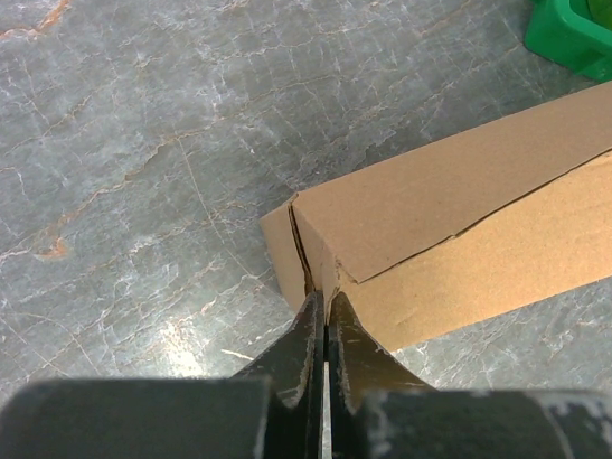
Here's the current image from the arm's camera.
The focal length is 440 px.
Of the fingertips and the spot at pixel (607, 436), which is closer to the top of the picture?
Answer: the fingertips
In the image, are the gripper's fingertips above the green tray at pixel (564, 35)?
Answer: no
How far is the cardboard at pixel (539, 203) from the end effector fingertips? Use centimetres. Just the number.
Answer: 8.7
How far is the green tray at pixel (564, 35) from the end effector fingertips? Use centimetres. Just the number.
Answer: 31.7
